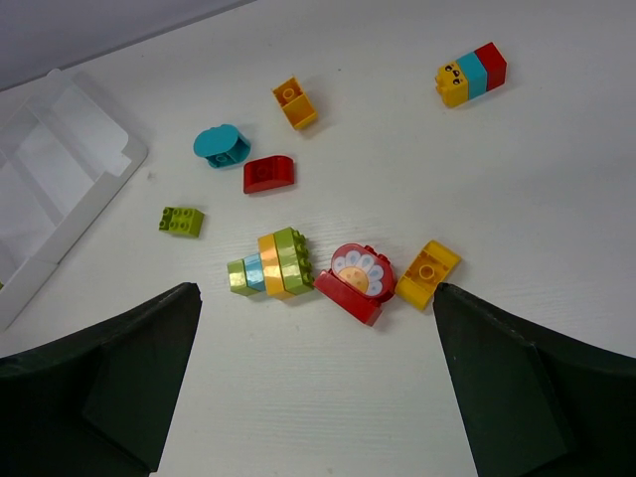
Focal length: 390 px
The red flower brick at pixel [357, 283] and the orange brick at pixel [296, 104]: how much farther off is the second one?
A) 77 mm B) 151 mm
A
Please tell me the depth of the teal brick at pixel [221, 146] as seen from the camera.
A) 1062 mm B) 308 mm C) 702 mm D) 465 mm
D
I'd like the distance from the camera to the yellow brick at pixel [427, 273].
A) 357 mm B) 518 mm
A
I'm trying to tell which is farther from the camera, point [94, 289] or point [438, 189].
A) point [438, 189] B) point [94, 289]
B
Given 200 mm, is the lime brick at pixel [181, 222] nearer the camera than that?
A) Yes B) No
B
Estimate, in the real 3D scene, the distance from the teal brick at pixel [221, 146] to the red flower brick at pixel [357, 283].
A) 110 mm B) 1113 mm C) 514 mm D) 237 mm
D
